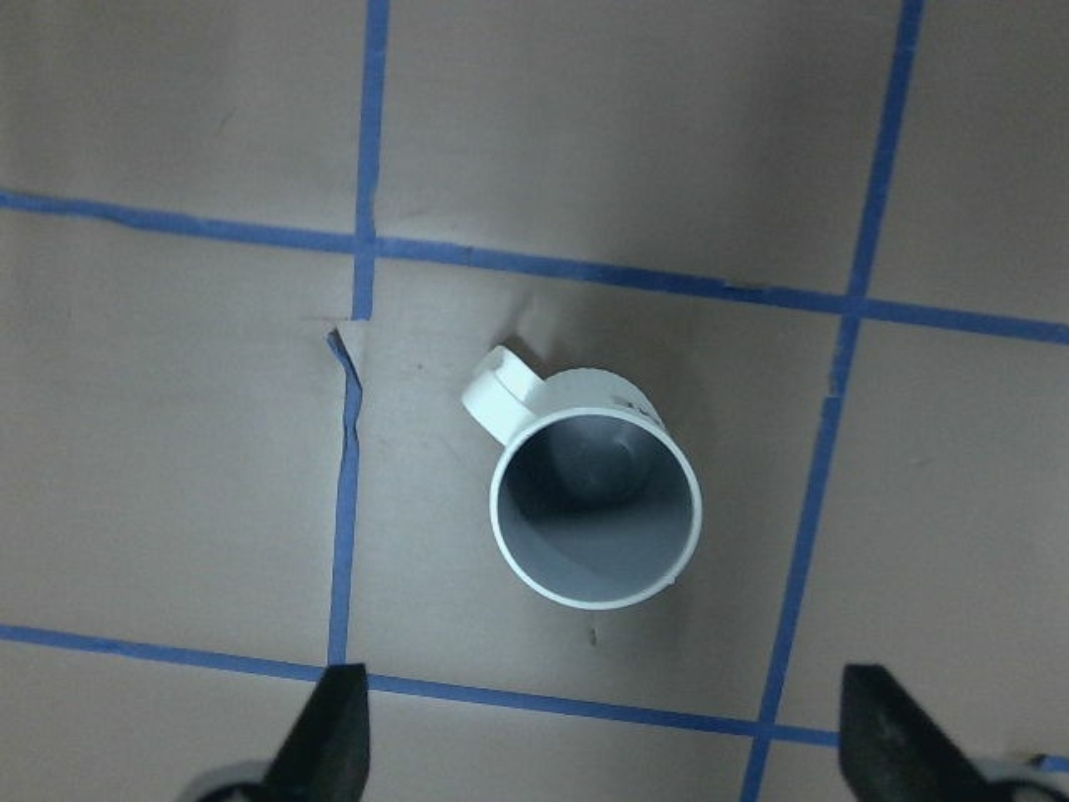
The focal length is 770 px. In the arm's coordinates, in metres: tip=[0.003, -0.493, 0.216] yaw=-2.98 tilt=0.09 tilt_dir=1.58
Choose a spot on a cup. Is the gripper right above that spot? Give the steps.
Cup: pixel (595, 493)
Where the gripper would land: (572, 425)
Gap right in the image: about 0.011 m
Gap up in the image: about -0.037 m
Image right, in the arm's axes = (cos(yaw), sin(yaw)) = (cos(-2.98), sin(-2.98)) = (-0.987, -0.161)
Image up, in the arm's axes = (-sin(yaw), cos(yaw)) = (0.161, -0.987)
Move = gap right * image right + gap up * image up = 0.011 * (-0.987, -0.161) + (-0.037) * (0.161, -0.987) = (-0.017, 0.035) m
Target = tip + move = (0.003, -0.493) + (-0.017, 0.035) = (-0.014, -0.458) m
Distance to move = sqrt((-0.017)^2 + 0.035^2) = 0.039 m
Lined up (within 0.02 m)? 0.039 >= 0.02, so no
